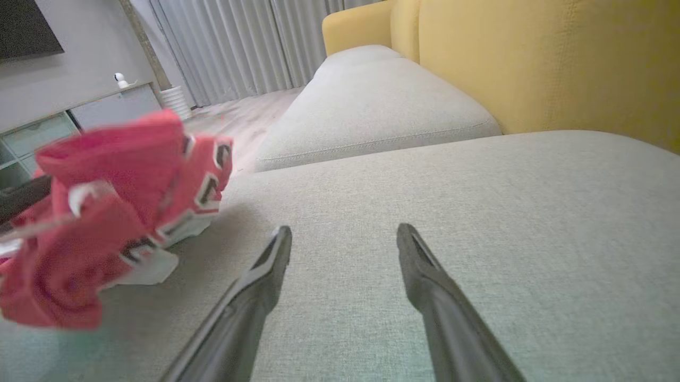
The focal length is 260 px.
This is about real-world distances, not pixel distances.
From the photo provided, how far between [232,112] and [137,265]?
3.09 m

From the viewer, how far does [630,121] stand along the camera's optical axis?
408 mm

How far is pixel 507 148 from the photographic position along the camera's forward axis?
32.5 centimetres

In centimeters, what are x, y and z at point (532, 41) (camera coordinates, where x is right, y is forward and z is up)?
(32.8, 43.3, 29.4)

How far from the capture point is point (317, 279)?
198 mm

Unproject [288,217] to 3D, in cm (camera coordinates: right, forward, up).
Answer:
(-5.3, 26.9, -0.5)

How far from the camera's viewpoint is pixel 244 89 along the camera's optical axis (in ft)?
11.45

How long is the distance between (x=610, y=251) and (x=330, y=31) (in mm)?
2794

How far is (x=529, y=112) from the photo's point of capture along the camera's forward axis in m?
0.48

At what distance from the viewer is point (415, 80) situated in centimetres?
78.3

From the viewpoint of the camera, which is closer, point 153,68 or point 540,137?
point 540,137

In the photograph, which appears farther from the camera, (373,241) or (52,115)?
(52,115)

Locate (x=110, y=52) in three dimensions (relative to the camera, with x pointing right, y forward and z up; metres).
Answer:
(-2.191, 2.387, 1.532)

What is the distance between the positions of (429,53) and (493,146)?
99.1 centimetres

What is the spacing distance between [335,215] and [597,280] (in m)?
0.20

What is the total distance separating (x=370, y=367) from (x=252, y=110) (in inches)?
118.75

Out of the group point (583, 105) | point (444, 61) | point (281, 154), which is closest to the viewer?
point (583, 105)

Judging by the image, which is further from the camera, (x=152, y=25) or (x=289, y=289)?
(x=152, y=25)

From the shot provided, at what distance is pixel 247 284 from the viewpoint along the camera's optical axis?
8.1cm

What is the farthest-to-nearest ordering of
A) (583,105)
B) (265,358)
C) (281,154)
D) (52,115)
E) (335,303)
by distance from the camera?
(52,115) → (281,154) → (583,105) → (335,303) → (265,358)

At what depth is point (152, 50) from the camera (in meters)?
2.69

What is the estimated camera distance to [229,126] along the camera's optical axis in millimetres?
2333

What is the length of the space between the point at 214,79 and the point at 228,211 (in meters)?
3.91
